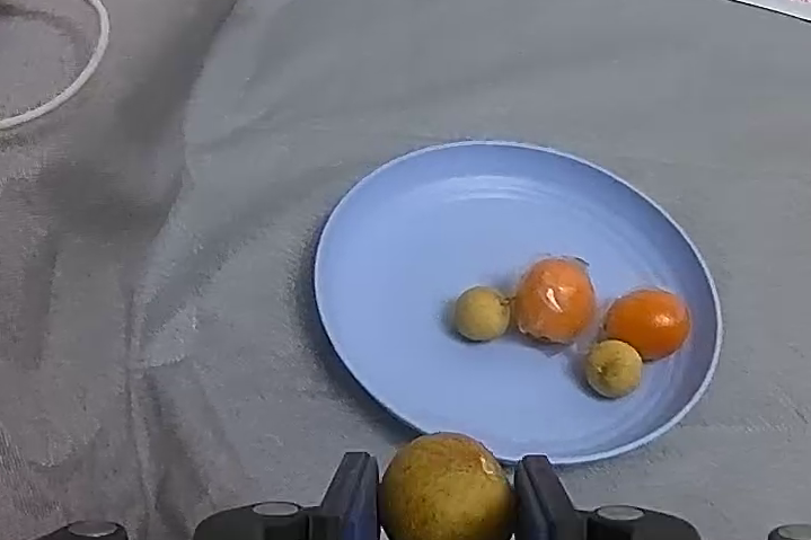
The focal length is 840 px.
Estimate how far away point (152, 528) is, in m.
0.29
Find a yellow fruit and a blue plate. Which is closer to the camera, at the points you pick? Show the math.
Yellow fruit: at (484, 315), depth ≈ 38.6 cm
Blue plate: at (447, 218), depth ≈ 44.3 cm
Compare the depths: 38.6 < 44.3
Closer: yellow fruit
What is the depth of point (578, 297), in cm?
38.6
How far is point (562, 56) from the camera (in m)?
0.57
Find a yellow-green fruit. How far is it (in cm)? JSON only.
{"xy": [447, 497], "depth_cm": 12.7}
